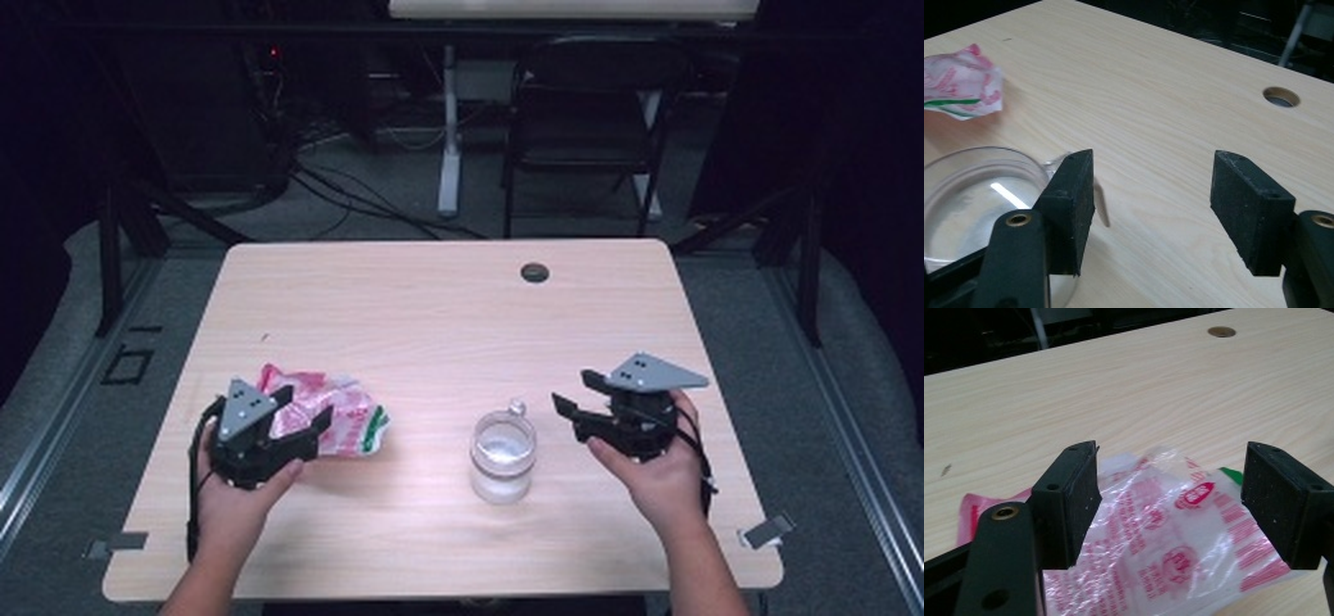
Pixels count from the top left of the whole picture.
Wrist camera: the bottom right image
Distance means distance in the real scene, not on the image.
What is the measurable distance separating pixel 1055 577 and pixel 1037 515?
9.4 cm

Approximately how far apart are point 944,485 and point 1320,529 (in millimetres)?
299

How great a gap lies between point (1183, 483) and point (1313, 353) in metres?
0.38

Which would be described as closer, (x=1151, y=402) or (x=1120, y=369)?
(x=1151, y=402)

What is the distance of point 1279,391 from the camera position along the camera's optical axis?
342 mm

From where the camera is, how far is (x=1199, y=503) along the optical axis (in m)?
0.17

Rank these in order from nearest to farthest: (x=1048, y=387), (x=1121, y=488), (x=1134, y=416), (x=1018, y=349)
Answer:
1. (x=1121, y=488)
2. (x=1134, y=416)
3. (x=1048, y=387)
4. (x=1018, y=349)

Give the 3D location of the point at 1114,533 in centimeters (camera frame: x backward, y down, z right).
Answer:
(-17.3, 4.4, -0.9)

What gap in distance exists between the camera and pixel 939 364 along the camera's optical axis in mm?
1607

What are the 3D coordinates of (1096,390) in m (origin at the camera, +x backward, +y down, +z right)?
(-0.368, -0.093, -0.042)

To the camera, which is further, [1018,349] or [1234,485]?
[1018,349]

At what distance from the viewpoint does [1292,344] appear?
0.43m

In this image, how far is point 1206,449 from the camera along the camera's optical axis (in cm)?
27.9

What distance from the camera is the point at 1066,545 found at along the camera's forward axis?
0.252 ft

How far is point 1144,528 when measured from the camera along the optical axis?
17.7cm

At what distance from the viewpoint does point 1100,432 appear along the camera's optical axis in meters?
0.31

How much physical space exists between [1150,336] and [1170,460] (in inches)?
13.78
